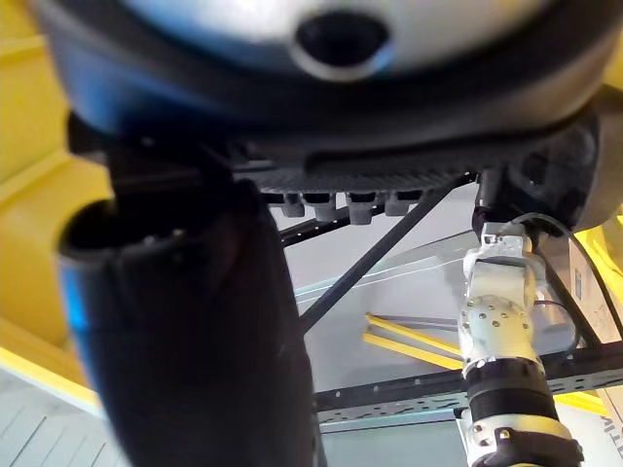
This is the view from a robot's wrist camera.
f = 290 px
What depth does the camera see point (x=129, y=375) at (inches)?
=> 2.0 in
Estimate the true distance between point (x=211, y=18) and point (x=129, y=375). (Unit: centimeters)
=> 5.9 cm
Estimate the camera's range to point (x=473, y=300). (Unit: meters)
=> 0.319 m
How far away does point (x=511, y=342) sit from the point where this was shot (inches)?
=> 11.3 in
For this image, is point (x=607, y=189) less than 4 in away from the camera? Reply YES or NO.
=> NO
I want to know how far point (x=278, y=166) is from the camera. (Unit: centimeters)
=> 6.2 cm
